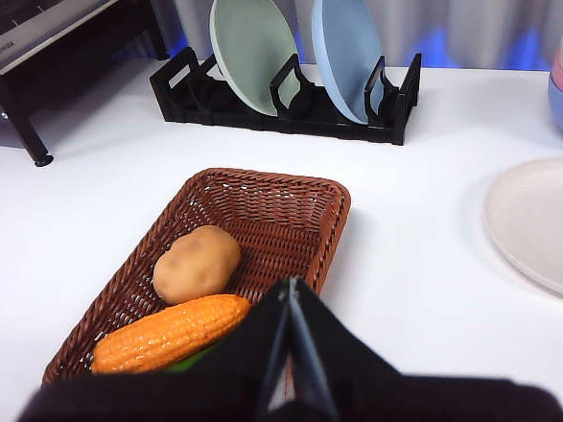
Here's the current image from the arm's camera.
In the comparison between the potato near (198,264) and the basket near (292,190), the closer to the camera is the potato.
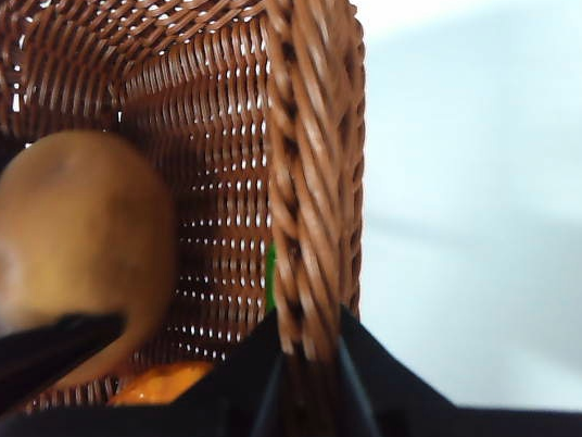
In the comparison between the potato near (74,240) and point (202,338), the closer to the camera is the potato near (74,240).
